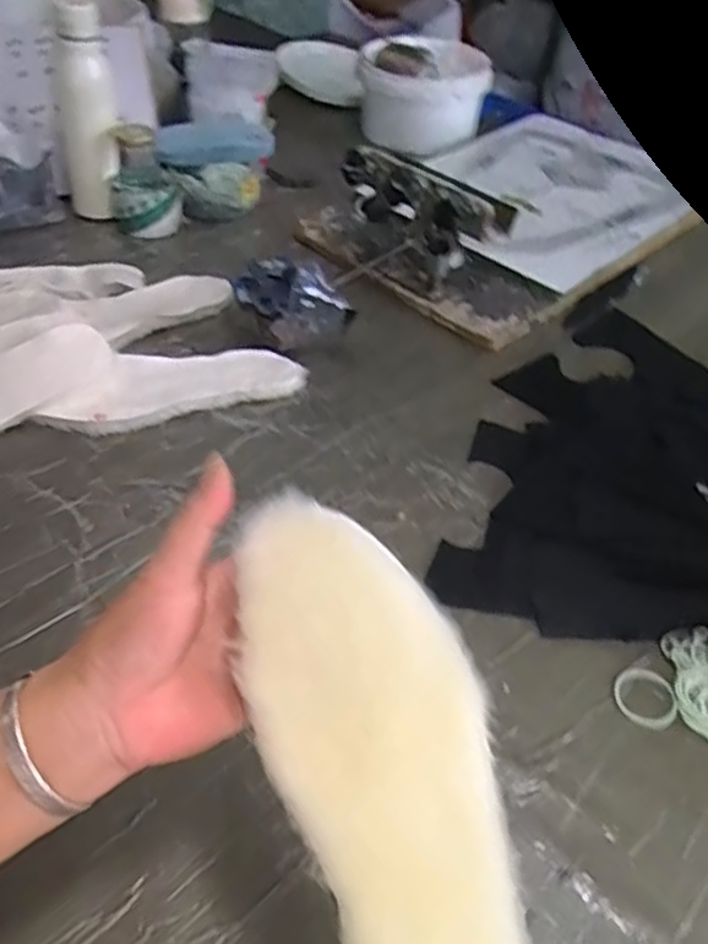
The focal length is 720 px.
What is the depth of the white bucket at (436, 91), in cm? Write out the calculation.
Opposite edges: (358, 76), (493, 76)
Real size ~ 22.1 cm
Size in the image = 493 - 358 = 135 px
Distance = focal length * real size / size in the image = 720 * 22.1 / 135 = 117.9 cm
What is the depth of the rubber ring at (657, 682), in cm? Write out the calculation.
Opposite edges: (613, 698), (676, 698)
Real size ~ 4.4 cm
Size in the image = 676 - 613 = 63 px
Distance = focal length * real size / size in the image = 720 * 4.4 / 63 = 50.3 cm
